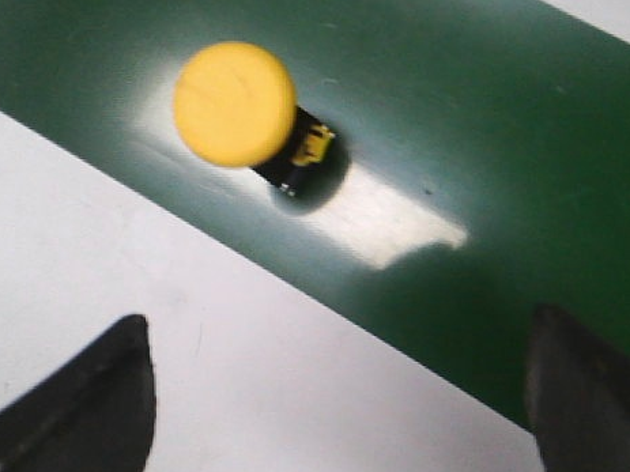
Say the move that gets the fingers lined up with the yellow button located at x=234, y=106. [centimeters] Use a full sentence.

Aiming the tool tip at the yellow button located at x=234, y=106 without moving forward requires 3 cm left and 3 cm up.

Say the depth of the yellow button located at x=234, y=106. [centimeters] Use a full sentence.

The yellow button located at x=234, y=106 appears at a camera distance of 18 cm.

